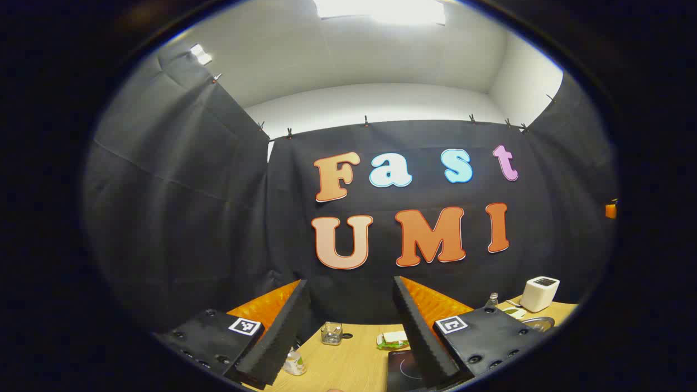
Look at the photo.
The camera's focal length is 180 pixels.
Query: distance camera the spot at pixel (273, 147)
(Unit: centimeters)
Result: Around 108.0cm.
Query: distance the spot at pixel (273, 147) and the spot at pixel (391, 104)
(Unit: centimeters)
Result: Around 134.4cm.
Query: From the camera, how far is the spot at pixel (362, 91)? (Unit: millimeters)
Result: Around 1782mm.
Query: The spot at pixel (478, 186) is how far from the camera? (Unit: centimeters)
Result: Around 73.9cm.
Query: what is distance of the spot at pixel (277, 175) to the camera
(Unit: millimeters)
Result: Around 991mm.
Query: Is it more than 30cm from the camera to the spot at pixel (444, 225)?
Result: Yes.
